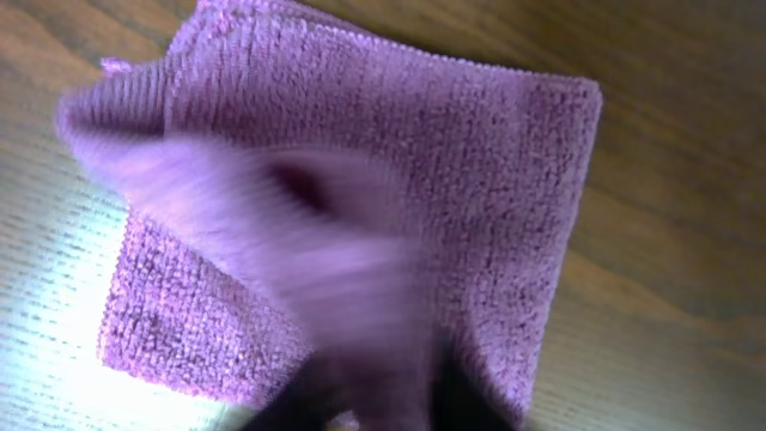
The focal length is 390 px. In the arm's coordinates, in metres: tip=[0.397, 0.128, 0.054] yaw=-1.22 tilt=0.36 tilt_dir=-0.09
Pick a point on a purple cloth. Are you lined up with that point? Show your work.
Purple cloth: at (278, 79)
Going straight down, the gripper lands at: (355, 285)
Offset right in the image ~ -0.028 m
Offset up in the image ~ 0.077 m
Image right, in the arm's axes = (cos(yaw), sin(yaw)) = (cos(-1.22), sin(-1.22)) = (0.344, -0.939)
Image up, in the arm's axes = (-sin(yaw), cos(yaw)) = (0.939, 0.344)
Move = offset right * image right + offset up * image up = -0.028 * (0.344, -0.939) + 0.077 * (0.939, 0.344) = (0.063, 0.053) m
Goal = tip + move = (0.397, 0.128) + (0.063, 0.053) = (0.460, 0.181) m
Distance to move = sqrt(0.063**2 + 0.053**2) = 0.082 m
Lined up (within 0.02 m)? 0.082 >= 0.02, so no
